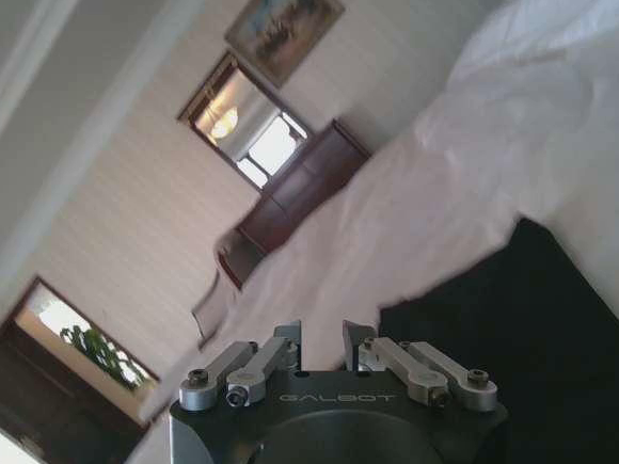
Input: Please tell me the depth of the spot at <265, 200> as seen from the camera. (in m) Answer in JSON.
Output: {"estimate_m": 3.23}
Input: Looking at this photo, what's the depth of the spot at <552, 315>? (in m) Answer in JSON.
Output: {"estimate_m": 0.26}
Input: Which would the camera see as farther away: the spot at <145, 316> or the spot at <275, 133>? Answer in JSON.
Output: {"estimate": "spot at <145, 316>"}
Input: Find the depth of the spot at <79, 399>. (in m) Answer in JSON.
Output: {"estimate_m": 4.40}
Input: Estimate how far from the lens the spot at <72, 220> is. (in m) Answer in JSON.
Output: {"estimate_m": 3.98}
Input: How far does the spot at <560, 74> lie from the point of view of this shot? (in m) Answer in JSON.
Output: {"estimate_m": 0.58}
